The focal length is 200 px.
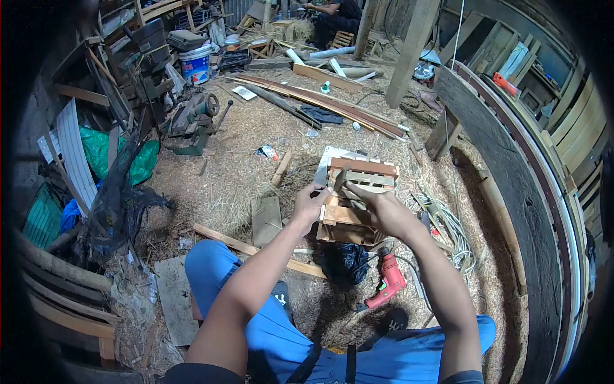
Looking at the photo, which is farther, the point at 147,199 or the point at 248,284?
the point at 147,199

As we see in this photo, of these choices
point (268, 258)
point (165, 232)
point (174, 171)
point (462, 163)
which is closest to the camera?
point (268, 258)

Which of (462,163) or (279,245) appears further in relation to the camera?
(462,163)

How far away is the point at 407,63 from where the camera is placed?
2.895 ft

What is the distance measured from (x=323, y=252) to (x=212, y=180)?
0.640m

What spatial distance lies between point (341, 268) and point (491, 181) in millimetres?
1027

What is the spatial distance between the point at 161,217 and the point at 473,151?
1.893 metres

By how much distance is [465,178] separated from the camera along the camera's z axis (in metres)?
0.900

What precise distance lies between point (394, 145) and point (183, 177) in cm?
117.5

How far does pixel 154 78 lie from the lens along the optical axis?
20.77 inches

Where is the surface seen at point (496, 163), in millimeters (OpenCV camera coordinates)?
(720, -137, 520)

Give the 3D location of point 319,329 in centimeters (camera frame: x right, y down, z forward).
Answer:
(1.7, 49.3, 61.6)

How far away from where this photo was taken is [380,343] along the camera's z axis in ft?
1.707

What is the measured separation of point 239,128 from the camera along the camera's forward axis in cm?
105.7

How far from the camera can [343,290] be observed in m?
0.688

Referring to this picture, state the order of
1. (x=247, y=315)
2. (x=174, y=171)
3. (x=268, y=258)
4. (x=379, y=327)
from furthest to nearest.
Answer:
(x=174, y=171) > (x=379, y=327) > (x=268, y=258) > (x=247, y=315)

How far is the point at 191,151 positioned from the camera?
0.844 metres

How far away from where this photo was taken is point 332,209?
1.481 feet

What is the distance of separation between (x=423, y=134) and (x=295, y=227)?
1113mm

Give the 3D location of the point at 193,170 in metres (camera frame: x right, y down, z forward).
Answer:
(-0.612, -0.136, 0.856)

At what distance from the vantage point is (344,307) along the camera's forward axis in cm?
65.7

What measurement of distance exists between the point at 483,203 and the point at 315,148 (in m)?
1.049
